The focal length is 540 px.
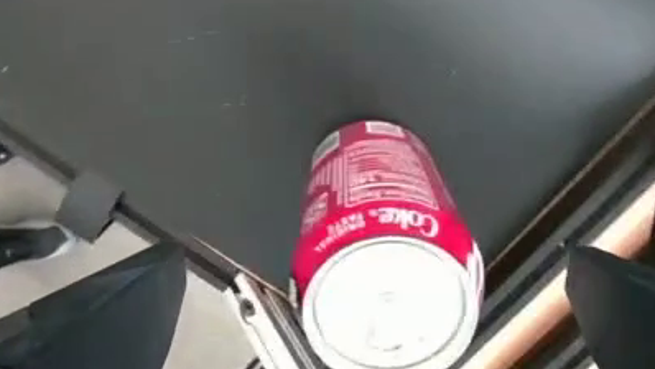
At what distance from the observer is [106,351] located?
75mm

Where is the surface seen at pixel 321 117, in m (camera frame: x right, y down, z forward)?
(-0.003, -0.035, 0.275)

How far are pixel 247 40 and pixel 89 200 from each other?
0.425ft

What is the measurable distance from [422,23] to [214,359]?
1285 millimetres

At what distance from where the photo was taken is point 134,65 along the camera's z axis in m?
0.269

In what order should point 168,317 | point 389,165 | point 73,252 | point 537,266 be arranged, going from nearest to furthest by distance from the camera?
point 168,317 < point 389,165 < point 537,266 < point 73,252

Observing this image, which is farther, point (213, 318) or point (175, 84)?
point (213, 318)

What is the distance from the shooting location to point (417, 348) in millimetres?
178

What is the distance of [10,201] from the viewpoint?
125.5cm

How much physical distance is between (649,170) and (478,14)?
0.387 ft

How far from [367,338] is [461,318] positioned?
0.031m

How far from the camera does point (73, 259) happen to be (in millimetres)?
1280

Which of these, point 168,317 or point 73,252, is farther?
point 73,252

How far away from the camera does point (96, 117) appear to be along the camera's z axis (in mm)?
280

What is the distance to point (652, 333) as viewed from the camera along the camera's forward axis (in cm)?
8.3

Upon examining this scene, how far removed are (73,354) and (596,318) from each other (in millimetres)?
86

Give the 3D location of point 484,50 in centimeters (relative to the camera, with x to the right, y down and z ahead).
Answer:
(7.7, -6.6, 25.9)

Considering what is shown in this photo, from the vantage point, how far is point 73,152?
0.289m

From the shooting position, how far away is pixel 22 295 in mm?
1323

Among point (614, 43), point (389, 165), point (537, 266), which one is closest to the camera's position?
point (389, 165)

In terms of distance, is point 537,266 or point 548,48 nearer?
point 548,48

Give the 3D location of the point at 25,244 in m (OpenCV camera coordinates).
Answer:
(-0.697, 0.138, 1.220)

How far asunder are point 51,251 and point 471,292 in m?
1.289
